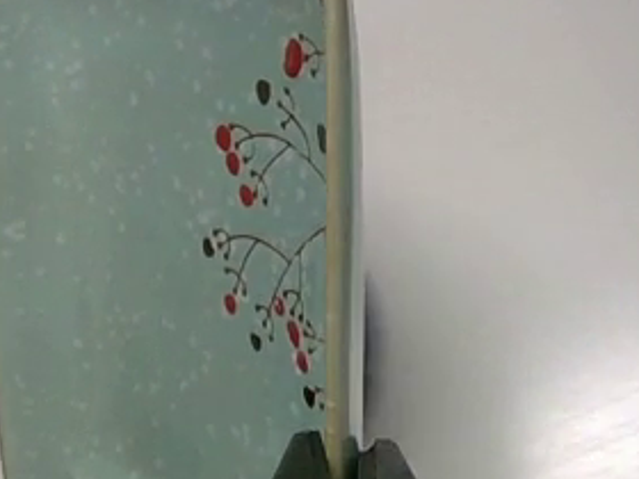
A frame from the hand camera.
> Is it point (17,320) or point (270,240) that's farther from the camera?
point (17,320)
> For point (573,83) and point (277,457), whose distance to the camera is larger?
point (573,83)
> i need the depth for point (370,69)
In mm, please.
408 millimeters
> Determine whether point (564,210) is positioned farther from the camera than point (197,87). Answer yes or no.
yes
